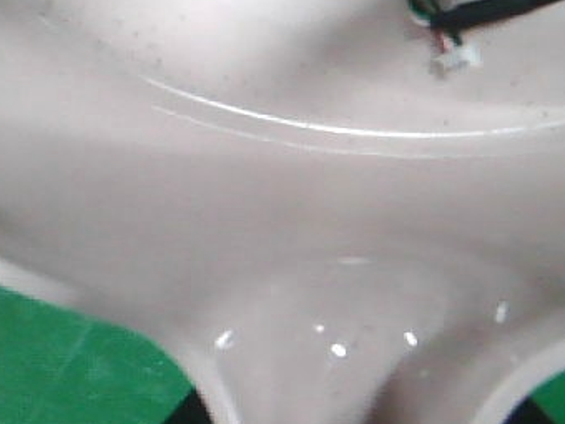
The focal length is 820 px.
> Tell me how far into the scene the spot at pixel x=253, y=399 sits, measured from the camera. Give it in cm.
10.0 cm from the camera.
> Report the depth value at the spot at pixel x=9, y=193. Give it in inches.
Somewhere near 5.1 in.
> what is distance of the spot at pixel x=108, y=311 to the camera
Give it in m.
0.119 m from the camera.
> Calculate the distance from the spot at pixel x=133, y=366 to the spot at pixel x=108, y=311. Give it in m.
Around 0.096 m.
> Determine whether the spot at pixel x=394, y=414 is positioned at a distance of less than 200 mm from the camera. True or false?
True.
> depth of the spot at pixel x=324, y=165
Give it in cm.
14.8 cm, roughly.
